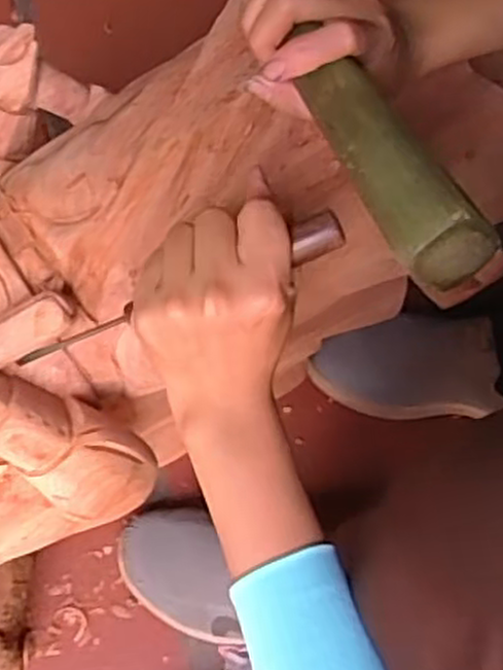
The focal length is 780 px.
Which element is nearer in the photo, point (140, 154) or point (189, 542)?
point (140, 154)

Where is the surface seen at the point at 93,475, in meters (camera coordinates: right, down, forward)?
(-0.082, 0.072, 0.407)

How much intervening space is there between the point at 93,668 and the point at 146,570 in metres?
0.087

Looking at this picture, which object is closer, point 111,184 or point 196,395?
point 196,395

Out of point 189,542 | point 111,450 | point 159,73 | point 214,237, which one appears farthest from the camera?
point 189,542

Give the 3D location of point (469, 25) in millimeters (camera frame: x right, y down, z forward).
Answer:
(125, -177, 443)

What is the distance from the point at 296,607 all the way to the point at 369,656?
0.112ft

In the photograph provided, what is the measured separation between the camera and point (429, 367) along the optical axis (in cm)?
62.0

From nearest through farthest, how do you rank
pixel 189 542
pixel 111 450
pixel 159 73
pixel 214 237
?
pixel 214 237, pixel 111 450, pixel 159 73, pixel 189 542

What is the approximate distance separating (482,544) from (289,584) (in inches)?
5.70

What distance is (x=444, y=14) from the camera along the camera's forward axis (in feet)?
1.458

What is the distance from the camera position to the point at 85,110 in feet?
1.699

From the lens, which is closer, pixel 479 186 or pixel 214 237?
pixel 214 237

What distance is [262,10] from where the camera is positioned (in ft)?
1.276

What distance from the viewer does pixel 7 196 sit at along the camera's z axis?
43.4 centimetres

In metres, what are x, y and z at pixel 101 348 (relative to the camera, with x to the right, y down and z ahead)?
(-0.081, 0.007, 0.420)

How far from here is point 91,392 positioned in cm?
43.1

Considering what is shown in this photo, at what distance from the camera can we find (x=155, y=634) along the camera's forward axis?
0.605 metres

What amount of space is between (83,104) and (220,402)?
25.9cm

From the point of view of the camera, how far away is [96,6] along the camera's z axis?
31.16 inches

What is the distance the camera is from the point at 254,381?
36.6 centimetres

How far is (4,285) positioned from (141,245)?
2.98 inches

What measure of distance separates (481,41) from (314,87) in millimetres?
144
